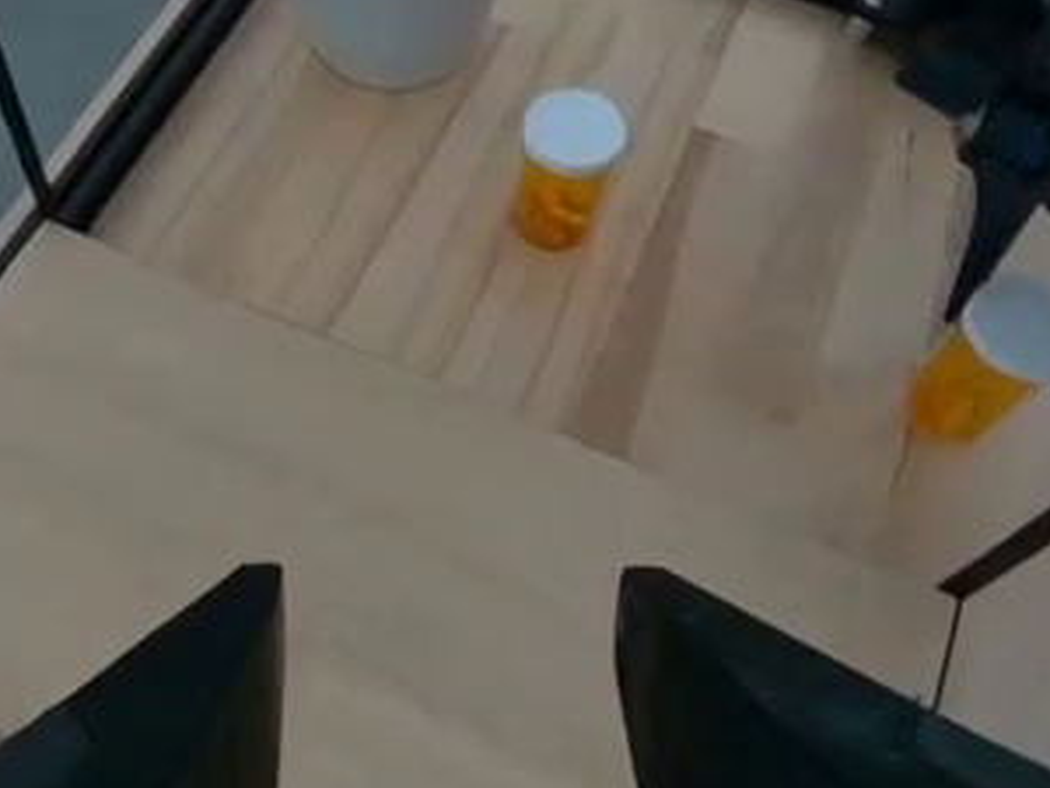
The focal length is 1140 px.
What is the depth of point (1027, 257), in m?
0.55
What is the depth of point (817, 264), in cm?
55.0
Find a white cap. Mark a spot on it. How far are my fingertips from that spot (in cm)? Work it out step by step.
Where the fingertips would meet: at (469, 628), depth ≈ 11.0 cm
White cap: at (572, 127), depth ≈ 50.5 cm
Forward = object depth − fingertip depth = 50.5 − 11.0 = 39.5 cm
Right of the fingertips ≈ 8.2 cm
Down from the fingertips ≈ -15.4 cm
Total distance = √(forward² + right² + down²) = √(39.5² + 8.2² + (-15.4)²) = 43.2 cm
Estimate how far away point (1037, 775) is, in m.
0.07
